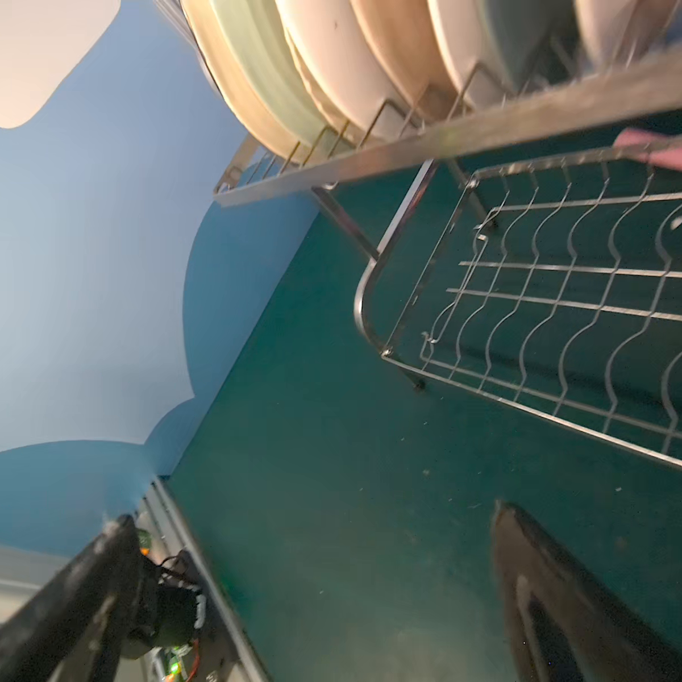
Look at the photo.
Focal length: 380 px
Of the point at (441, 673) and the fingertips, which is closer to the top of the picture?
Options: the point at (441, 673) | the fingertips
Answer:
the fingertips
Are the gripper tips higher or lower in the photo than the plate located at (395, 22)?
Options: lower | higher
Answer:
lower
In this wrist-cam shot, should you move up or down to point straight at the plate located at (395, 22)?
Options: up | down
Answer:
up
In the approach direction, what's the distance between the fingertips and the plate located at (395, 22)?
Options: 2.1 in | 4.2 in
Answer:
4.2 in
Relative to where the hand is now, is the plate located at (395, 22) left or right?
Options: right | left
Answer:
right
